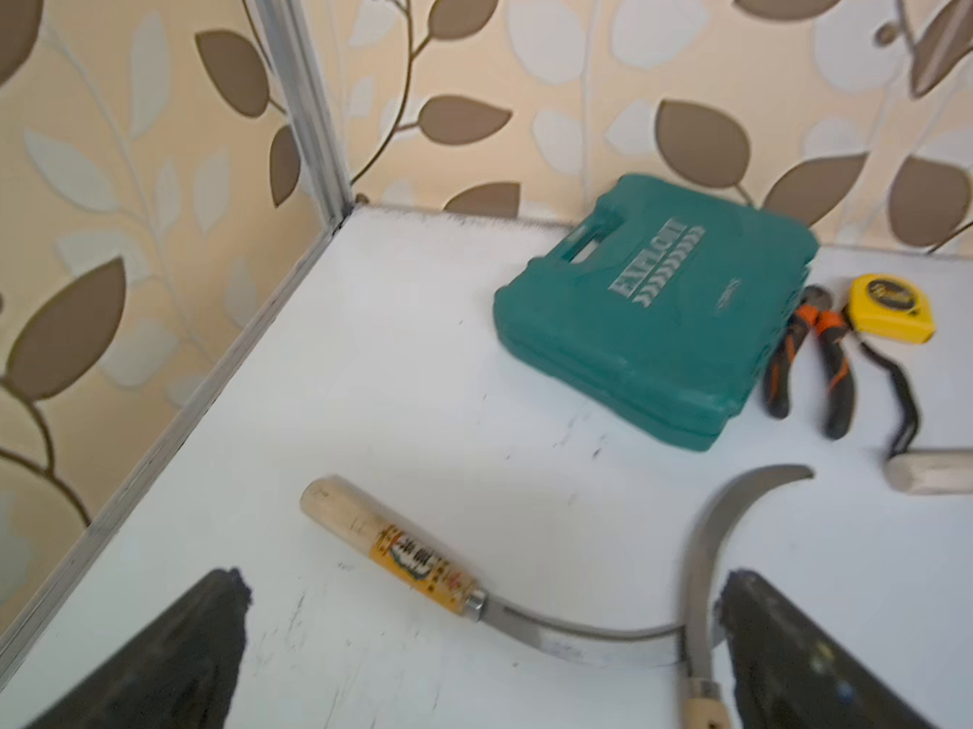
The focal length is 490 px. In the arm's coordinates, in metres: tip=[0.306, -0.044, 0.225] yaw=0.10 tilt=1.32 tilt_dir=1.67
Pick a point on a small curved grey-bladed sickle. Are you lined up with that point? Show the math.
Small curved grey-bladed sickle: pixel (595, 646)
Going straight down, the gripper lands: below the image
Offset right in the image ≈ 0.060 m
Offset up in the image ≈ 0.052 m
Image right, in the arm's axes = (cos(yaw), sin(yaw)) = (cos(0.10), sin(0.10)) = (0.995, 0.100)
Image up, in the arm's axes = (-sin(yaw), cos(yaw)) = (-0.100, 0.995)
Move = offset right × image right + offset up × image up = 0.060 × (0.995, 0.100) + 0.052 × (-0.100, 0.995) = (0.054, 0.058) m
New position = tip + move = (0.306, -0.044) + (0.054, 0.058) = (0.360, 0.014) m
Length of the move = √(0.054² + 0.058²) = 0.079 m
Lined up (within 0.02 m)? 0.079 ≥ 0.02, so no
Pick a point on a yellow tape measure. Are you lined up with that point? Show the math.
Yellow tape measure: pixel (888, 307)
Going straight down, the gripper lands: below the image
Offset right in the image ≈ 0.327 m
Offset up in the image ≈ 0.266 m
Image right, in the arm's axes = (cos(yaw), sin(yaw)) = (cos(0.10), sin(0.10)) = (0.995, 0.100)
Image up, in the arm's axes = (-sin(yaw), cos(yaw)) = (-0.100, 0.995)
Move = offset right × image right + offset up × image up = 0.327 × (0.995, 0.100) + 0.266 × (-0.100, 0.995) = (0.299, 0.297) m
New position = tip + move = (0.306, -0.044) + (0.299, 0.297) = (0.605, 0.253) m
Length of the move = √(0.299² + 0.297²) = 0.421 m
Lined up (within 0.02 m)? 0.421 ≥ 0.02, so no
